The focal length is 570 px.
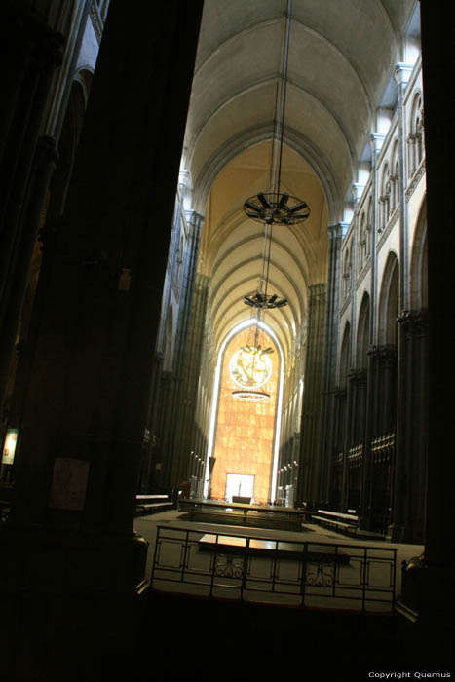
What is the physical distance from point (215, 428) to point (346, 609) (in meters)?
47.7

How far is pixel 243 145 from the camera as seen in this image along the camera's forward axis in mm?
25297

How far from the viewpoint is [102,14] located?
12008 millimetres

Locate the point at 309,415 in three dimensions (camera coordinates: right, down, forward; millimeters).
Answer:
(4031, 3671, 27859)

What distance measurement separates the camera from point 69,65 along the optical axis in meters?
10.3

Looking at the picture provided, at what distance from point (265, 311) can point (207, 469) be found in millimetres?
15007

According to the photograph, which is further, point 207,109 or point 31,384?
point 207,109

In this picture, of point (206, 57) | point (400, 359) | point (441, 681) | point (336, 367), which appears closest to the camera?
point (441, 681)

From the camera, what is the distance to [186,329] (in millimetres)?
24391

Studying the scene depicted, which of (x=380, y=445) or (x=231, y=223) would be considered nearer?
(x=380, y=445)

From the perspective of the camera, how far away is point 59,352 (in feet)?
16.7

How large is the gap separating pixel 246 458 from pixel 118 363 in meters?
48.0

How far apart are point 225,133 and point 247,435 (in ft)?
109

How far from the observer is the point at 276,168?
28.3 m

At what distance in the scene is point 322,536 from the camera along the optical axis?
12602 mm

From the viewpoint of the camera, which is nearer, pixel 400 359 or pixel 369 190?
pixel 400 359

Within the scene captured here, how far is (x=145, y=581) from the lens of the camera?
17.0ft

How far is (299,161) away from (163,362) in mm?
13222

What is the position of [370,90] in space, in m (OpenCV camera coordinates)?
(4.83, -8.46, 19.06)

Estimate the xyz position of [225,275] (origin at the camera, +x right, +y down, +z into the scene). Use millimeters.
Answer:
(-134, -4531, 38969)

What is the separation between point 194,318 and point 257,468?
2457cm

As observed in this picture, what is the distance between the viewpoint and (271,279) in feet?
139

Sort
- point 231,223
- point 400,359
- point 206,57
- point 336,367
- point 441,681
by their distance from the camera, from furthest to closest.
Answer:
1. point 231,223
2. point 336,367
3. point 206,57
4. point 400,359
5. point 441,681
